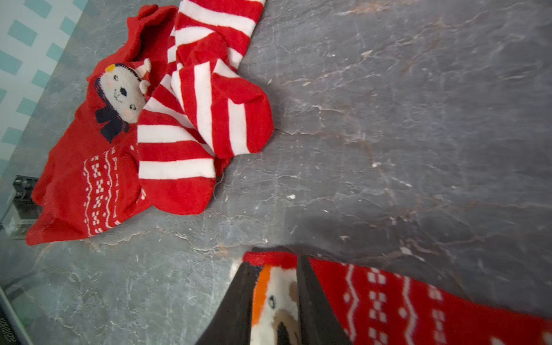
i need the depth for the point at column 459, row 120 ~4.5 in
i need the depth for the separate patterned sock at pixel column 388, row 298 ~3.9 in
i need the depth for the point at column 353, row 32 ~6.0 in
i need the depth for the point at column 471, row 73 ~4.6 in
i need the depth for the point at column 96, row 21 ~13.4 in
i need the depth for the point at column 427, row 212 ~4.3 in
